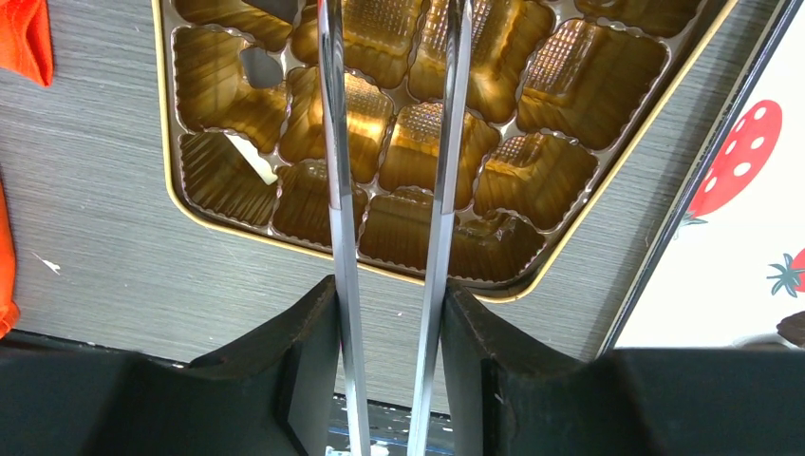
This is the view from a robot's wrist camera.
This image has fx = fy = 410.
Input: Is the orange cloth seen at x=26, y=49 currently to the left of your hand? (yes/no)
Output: Yes.
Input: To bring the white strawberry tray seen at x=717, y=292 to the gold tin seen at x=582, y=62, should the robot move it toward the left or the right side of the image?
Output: Left.
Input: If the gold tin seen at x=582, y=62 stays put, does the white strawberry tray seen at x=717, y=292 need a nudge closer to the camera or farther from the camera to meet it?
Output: Closer.
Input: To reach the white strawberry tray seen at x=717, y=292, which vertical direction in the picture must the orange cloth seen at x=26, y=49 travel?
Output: Down.
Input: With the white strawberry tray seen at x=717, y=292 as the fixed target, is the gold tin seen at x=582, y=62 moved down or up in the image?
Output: Down.
